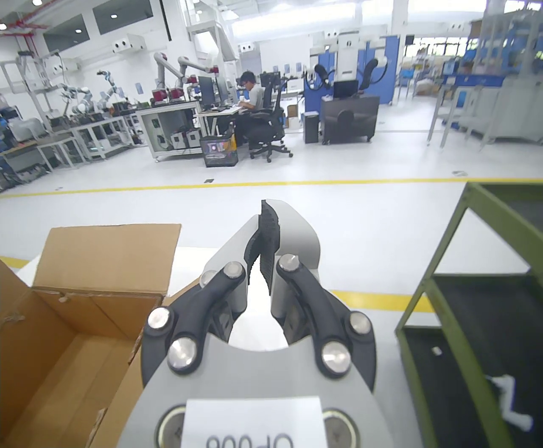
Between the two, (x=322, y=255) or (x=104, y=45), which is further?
(x=104, y=45)

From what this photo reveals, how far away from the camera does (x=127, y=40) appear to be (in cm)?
492.3

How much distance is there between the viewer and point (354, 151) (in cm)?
290.6

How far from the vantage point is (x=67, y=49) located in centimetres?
504.4

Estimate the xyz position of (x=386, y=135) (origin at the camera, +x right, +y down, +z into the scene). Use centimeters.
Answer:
(205.6, -135.3, 337.7)

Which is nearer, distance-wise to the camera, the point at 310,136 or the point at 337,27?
the point at 310,136

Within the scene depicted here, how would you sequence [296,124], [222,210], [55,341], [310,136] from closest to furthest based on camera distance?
[55,341]
[222,210]
[310,136]
[296,124]

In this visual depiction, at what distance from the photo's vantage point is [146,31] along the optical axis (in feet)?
16.450

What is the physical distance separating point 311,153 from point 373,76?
1804 mm

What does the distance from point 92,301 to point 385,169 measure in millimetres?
2708

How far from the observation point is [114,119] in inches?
162.59

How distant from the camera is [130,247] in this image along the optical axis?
1.161ft

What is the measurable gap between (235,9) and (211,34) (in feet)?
3.266

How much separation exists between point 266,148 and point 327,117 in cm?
105.8

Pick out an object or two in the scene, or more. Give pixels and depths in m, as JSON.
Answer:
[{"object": "open cardboard box", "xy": [106, 254], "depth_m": 0.354}]

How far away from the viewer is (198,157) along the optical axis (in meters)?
3.474

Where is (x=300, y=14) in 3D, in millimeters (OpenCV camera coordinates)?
(933, -5325, 5070)

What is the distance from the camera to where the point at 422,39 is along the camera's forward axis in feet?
15.873
